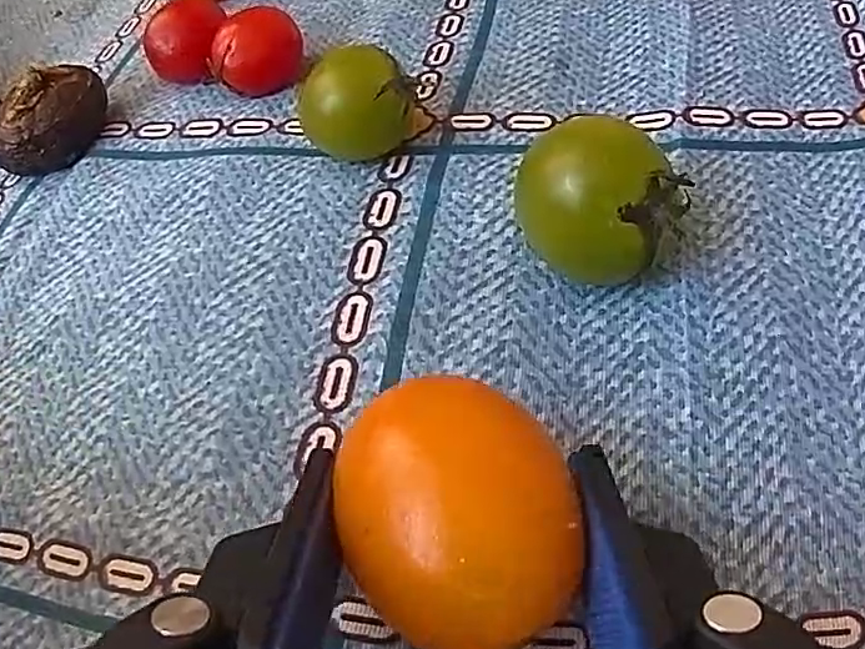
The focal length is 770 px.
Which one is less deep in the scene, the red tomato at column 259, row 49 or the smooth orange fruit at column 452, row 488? The smooth orange fruit.
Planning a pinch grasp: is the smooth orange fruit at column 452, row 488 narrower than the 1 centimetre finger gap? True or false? False.
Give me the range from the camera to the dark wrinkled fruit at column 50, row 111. ~20.4 centimetres.
